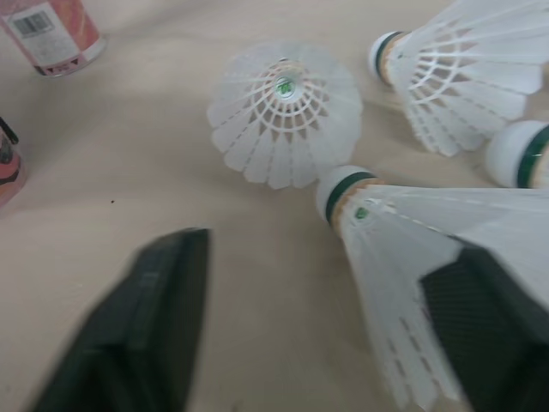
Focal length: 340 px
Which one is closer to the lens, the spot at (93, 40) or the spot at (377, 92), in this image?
spot at (377, 92)

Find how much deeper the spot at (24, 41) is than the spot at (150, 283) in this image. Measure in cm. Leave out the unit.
21.2

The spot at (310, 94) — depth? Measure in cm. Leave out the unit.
15.2

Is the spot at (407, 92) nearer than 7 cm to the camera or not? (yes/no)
no

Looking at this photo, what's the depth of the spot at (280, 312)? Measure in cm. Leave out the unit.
11.4

